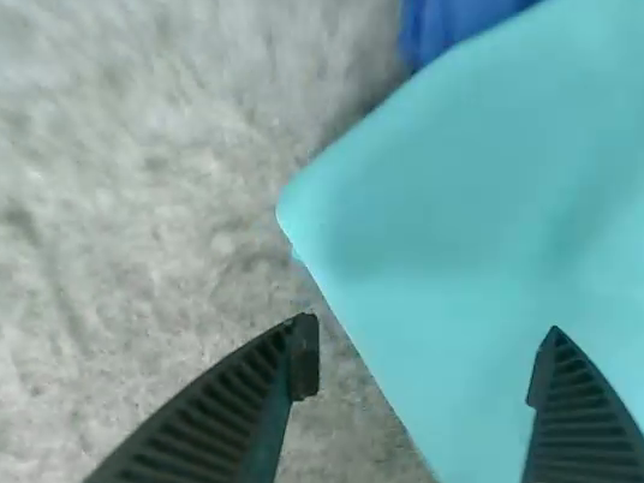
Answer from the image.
| the point at <72, 70> range from camera | 6.4 in. |
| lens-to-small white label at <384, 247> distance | Small white label not visible. |
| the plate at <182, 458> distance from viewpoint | Plate not found. |
